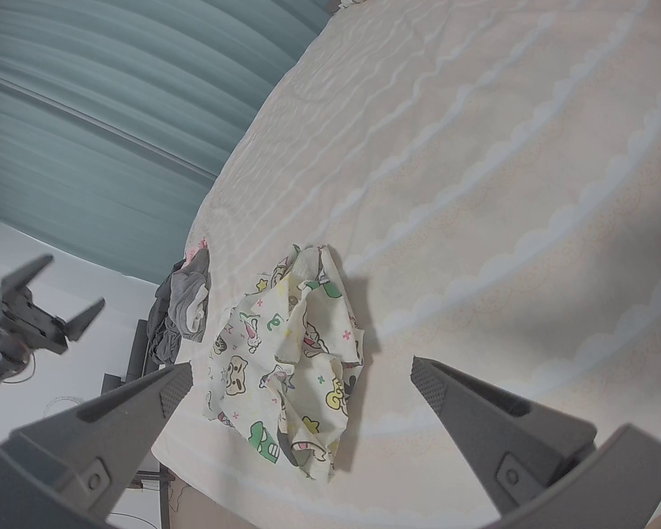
(1) Pixel (x=125, y=320) vs pixel (x=136, y=142), which is nearer the lens? Answer in a sentence.
Solution: Pixel (x=136, y=142) is closer to the camera.
(2) Tell me the distance between the camera and pixel (x=124, y=201). Tell me briefly.
Solution: 54.6 inches.
(3) Okay, pixel (x=265, y=141) versus pixel (x=303, y=361): which one's closer to the camera? Answer in a sentence.
Solution: Pixel (x=303, y=361) is nearer.
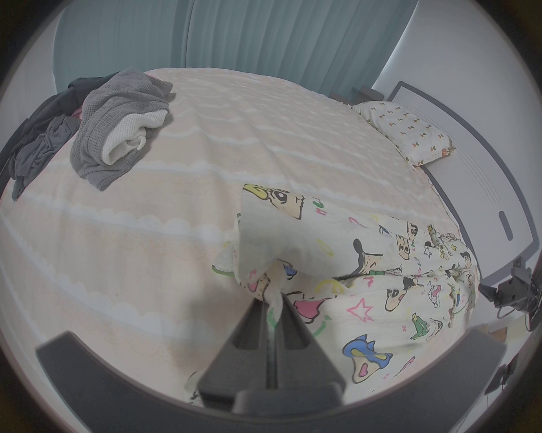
(4) Pixel (x=222, y=217) vs pixel (x=193, y=165), which is nearer the lens? Answer in a sentence.
Solution: Pixel (x=222, y=217) is closer to the camera.
(5) Tell me the distance between the camera and pixel (x=177, y=213). Tell me briefly.
Solution: 4.7 inches.
(6) Okay, pixel (x=302, y=187) versus pixel (x=383, y=179): which one's closer to the camera? Answer in a sentence.
Solution: Pixel (x=302, y=187) is nearer.
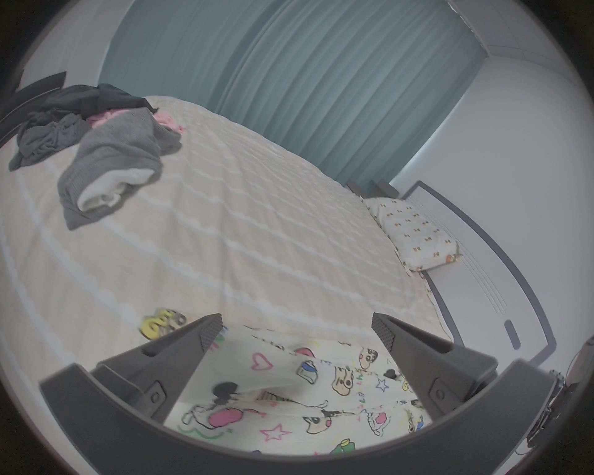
(7) Pixel (x=374, y=238) vs pixel (x=270, y=282), which is nearer the lens? Answer in a sentence.
Solution: Pixel (x=270, y=282) is closer to the camera.
(8) Tell me the distance between the camera and pixel (x=345, y=125). Tell me briefly.
Solution: 43.7 inches.
(9) Okay, pixel (x=284, y=240) versus pixel (x=214, y=118): which one's closer to the camera? Answer in a sentence.
Solution: Pixel (x=284, y=240) is nearer.
